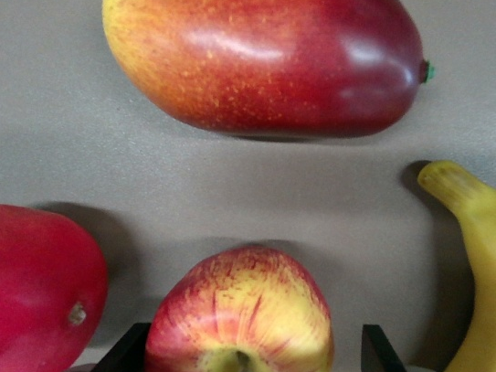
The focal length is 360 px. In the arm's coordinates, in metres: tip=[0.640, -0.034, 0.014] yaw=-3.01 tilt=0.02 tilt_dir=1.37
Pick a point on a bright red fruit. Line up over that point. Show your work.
Bright red fruit: at (34, 298)
Going straight down, the gripper lands at: (257, 344)
Error right in the image ≈ -0.074 m
Error up in the image ≈ 0.038 m
Image right, in the arm's axes = (cos(yaw), sin(yaw)) = (cos(-3.01), sin(-3.01)) = (-0.991, -0.131)
Image up, in the arm's axes = (-sin(yaw), cos(yaw)) = (0.131, -0.991)
Move = error right × image right + error up × image up = -0.074 × (-0.991, -0.131) + 0.038 × (0.131, -0.991) = (0.078, -0.028) m
Target = tip + move = (0.640, -0.034) + (0.078, -0.028) = (0.718, -0.062) m
Distance to move = √(0.078² + (-0.028)²) = 0.083 m
Lined up before the move (within 0.02 m)? 0.083 ≥ 0.02, so no
